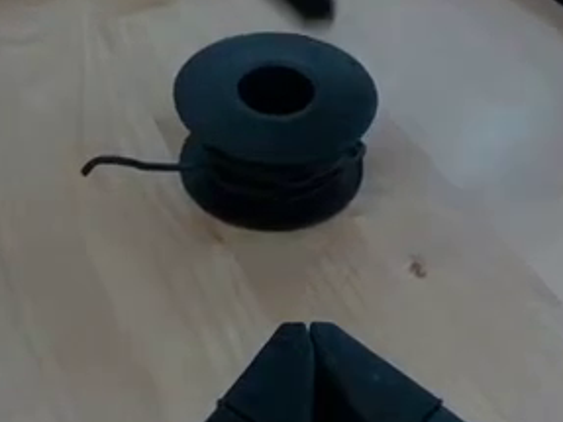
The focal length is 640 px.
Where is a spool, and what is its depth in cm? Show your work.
Location: (275, 95)
Edges: (210, 212), (270, 33)
Span in the image = sqrt((270 - 210)**2 + (212 - 33)**2) = 189 px
Real span ~ 7.0 cm
Distance = focal length * real span / span in the image = 640 * 7.0 / 189 = 23.7 cm
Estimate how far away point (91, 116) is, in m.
0.25
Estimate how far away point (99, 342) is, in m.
0.19
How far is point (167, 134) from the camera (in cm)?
24.6
